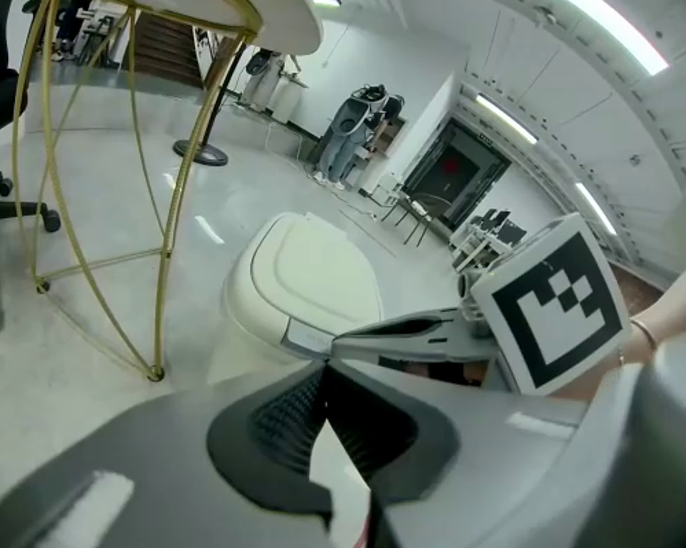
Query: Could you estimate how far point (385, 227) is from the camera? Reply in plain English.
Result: Point (385, 227) appears at a camera distance of 248.4 centimetres.
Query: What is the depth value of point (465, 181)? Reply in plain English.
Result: From where the picture was taken, point (465, 181) is about 449.7 centimetres away.
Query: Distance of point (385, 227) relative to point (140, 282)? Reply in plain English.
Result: From point (140, 282) to point (385, 227) it is 239.4 centimetres.
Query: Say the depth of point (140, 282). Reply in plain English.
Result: The distance from the camera to point (140, 282) is 45.5 centimetres.
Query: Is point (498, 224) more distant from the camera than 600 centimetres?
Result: No
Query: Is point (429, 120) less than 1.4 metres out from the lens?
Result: No
